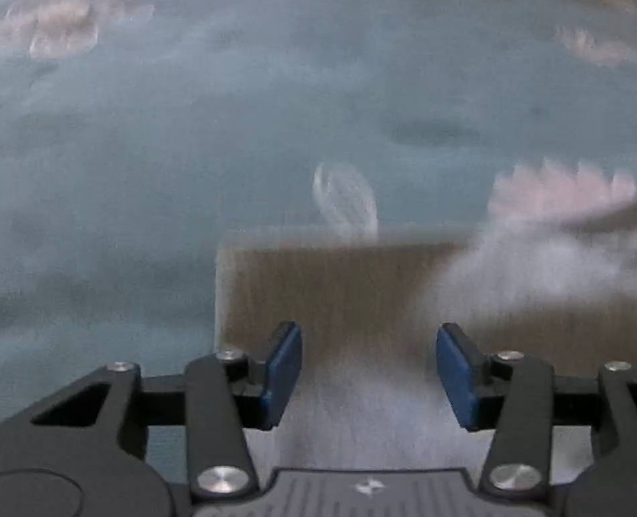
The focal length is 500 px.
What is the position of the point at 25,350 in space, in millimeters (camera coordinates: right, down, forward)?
(-118, 39, 172)

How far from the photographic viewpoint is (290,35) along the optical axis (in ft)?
1.184

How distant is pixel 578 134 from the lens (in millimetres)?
312

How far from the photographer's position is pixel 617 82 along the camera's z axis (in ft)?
1.242

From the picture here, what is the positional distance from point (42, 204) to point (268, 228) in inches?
4.68

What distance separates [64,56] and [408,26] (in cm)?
29.1

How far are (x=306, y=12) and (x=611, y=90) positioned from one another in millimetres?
281

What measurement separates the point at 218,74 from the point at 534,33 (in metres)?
0.322

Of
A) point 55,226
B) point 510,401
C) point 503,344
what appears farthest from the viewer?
point 55,226

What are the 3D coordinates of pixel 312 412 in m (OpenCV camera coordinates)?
(-0.003, 0.054, 0.169)

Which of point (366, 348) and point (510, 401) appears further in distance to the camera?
point (366, 348)

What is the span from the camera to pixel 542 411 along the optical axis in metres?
0.077

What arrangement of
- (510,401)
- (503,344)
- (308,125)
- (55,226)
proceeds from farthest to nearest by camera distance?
1. (308,125)
2. (55,226)
3. (503,344)
4. (510,401)

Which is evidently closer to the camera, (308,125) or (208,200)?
(208,200)

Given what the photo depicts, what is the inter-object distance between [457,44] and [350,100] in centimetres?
15.1

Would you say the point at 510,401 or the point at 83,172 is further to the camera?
the point at 83,172

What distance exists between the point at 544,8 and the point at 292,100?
386mm

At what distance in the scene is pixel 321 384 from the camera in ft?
0.575

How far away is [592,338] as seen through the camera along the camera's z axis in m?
0.168

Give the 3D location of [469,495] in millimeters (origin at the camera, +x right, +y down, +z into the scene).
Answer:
(19, 31, 58)

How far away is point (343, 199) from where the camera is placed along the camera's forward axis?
24.2cm

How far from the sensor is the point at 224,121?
0.908 feet

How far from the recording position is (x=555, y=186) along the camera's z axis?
0.270 meters
